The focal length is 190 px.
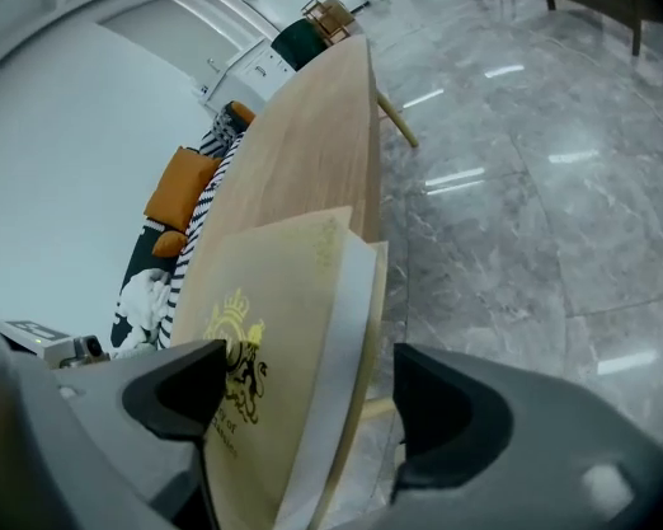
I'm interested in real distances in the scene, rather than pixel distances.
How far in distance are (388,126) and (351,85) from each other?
0.70 meters

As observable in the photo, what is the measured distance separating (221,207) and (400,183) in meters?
0.58

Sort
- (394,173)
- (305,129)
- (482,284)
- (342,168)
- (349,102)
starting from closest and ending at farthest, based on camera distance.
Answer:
(342,168) < (349,102) < (305,129) < (482,284) < (394,173)

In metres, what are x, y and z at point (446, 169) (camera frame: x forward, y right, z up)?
(0.541, 0.380, 0.298)

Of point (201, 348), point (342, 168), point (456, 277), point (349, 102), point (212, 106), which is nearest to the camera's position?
point (201, 348)

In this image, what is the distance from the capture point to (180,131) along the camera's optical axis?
1.06 metres

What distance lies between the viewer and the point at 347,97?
20.4 centimetres

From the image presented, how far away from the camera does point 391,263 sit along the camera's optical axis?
581 mm

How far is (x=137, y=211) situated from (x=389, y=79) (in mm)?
1840

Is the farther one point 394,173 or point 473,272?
point 394,173

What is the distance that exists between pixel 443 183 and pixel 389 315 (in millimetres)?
437

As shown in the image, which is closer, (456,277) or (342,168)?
(342,168)

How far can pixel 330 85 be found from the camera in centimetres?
24.9

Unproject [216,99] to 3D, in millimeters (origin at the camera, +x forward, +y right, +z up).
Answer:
(1159, -986, 1463)

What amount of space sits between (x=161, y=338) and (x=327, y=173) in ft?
3.32

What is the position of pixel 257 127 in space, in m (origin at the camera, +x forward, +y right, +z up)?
(0.453, -0.210, 0.401)

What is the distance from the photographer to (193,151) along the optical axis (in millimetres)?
921

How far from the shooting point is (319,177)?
0.18 metres

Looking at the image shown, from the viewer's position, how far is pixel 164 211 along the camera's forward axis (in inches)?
34.59

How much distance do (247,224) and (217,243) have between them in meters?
0.10

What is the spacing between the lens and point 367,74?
195mm

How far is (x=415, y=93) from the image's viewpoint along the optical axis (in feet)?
2.29

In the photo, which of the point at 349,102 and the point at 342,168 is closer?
the point at 342,168
